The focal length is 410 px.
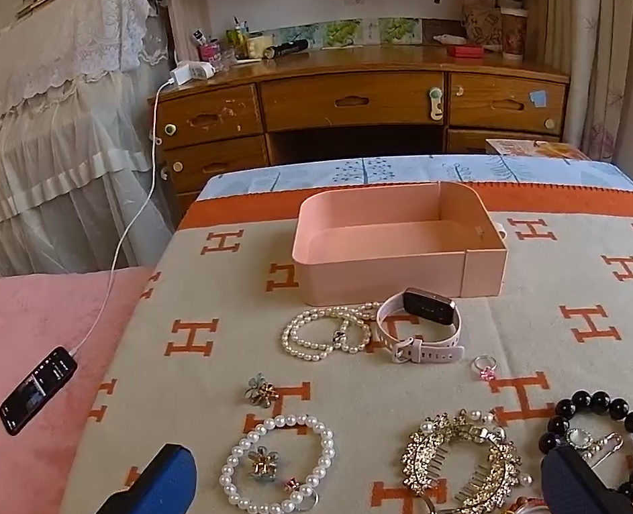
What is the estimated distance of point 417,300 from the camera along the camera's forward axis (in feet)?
1.048

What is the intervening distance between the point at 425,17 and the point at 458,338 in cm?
143.1

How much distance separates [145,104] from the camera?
1.205m

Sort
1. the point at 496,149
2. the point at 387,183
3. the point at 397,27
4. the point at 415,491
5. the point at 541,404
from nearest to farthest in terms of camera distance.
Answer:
the point at 415,491 < the point at 541,404 < the point at 387,183 < the point at 496,149 < the point at 397,27

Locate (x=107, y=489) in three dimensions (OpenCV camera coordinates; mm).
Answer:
(-157, 156, 235)

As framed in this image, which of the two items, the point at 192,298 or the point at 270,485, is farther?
the point at 192,298

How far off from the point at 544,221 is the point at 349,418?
1.081 feet

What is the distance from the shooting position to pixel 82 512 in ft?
0.723

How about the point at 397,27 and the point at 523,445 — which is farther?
the point at 397,27

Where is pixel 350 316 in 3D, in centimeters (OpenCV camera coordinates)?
(2.7, 4.8, 33.3)

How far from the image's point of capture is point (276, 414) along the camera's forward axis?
272 millimetres

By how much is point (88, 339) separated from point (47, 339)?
0.106 m

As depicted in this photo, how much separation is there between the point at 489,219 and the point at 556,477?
294 millimetres

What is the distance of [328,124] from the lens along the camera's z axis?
3.613 ft

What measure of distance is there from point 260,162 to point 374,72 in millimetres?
420

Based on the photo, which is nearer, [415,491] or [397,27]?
[415,491]

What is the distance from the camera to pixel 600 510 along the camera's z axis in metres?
0.060

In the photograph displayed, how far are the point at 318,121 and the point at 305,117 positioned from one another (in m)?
0.039

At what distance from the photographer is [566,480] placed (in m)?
0.077

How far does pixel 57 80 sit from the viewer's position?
108.5cm

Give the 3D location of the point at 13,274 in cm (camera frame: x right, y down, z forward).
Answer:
(-124.5, 0.1, 136.5)

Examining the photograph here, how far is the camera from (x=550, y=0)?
89.9 centimetres

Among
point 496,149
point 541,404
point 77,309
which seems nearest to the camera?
point 541,404
